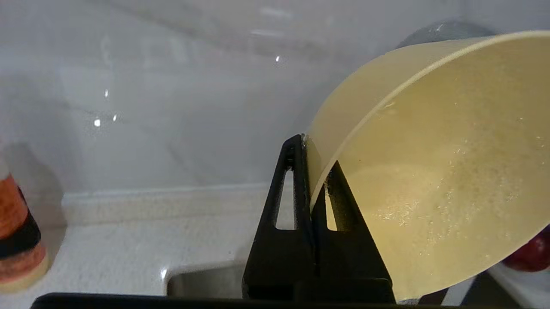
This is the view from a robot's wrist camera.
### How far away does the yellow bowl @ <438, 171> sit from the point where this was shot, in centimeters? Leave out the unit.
15.6

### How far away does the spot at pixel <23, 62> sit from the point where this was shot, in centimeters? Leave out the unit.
30.3

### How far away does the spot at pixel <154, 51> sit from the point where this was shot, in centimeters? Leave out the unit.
33.2

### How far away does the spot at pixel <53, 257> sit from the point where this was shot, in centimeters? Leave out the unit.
35.5

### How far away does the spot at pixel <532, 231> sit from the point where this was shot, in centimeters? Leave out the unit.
12.7

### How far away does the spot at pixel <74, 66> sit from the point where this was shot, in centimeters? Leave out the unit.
31.7

